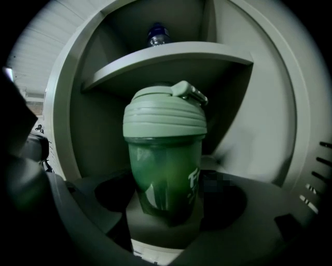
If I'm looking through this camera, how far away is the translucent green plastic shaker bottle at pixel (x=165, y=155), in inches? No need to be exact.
That's 3 inches.
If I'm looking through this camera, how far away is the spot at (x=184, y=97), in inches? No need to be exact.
That's 3 inches.
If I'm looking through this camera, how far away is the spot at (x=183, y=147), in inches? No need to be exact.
That's 3 inches.
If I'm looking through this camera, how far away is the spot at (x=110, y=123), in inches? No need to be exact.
That's 7 inches.
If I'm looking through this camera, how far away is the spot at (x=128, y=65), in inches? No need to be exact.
That's 3 inches.
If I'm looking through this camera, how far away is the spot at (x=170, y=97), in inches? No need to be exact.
That's 3 inches.
